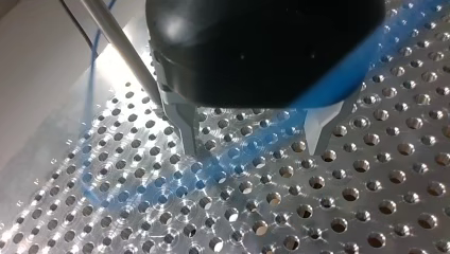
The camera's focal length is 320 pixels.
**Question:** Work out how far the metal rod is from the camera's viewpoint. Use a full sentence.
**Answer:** The estimated depth of the metal rod from the camera is 191 mm.

